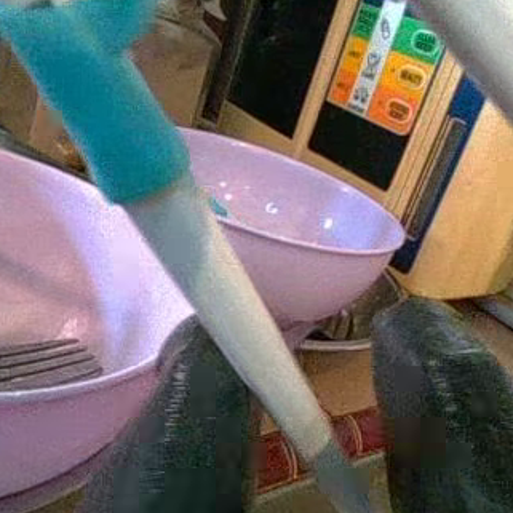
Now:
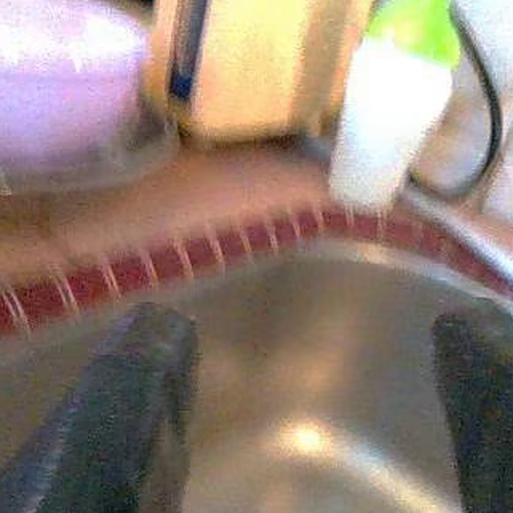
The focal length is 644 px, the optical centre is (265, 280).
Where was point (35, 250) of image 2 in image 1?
hidden
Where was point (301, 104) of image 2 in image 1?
[498, 278]
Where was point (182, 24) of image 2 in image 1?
[417, 205]
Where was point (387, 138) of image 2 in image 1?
out of view
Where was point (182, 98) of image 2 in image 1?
[404, 265]
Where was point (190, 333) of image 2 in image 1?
on the gripper
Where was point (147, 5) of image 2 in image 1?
[384, 183]
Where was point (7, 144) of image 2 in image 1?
[293, 305]
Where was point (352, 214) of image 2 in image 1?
out of view
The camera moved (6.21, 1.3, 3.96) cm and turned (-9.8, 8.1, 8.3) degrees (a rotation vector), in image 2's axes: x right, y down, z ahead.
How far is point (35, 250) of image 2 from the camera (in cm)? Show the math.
Same point in image 1: hidden, so can't triangulate
Estimated depth ≈ 23.1 cm
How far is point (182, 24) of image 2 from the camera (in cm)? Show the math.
Same point in image 1: (417, 205)
Lens distortion: small
Corrected for the turn = (417, 205) rotated by (9.8, -8.1, -8.3) degrees = (307, 78)
Parallax in x = 307 - 182 = 125 px
Pixels from centre = 307 - 265 = 42 px
Depth = (focal length × move right - pixels from centre × move ahead) / parallax = (644 × 6.21 - 42 × 3.96) / 125 = (3999.24 - 166.32) / 125 = 3832.92 / 125 = 30.7 cm
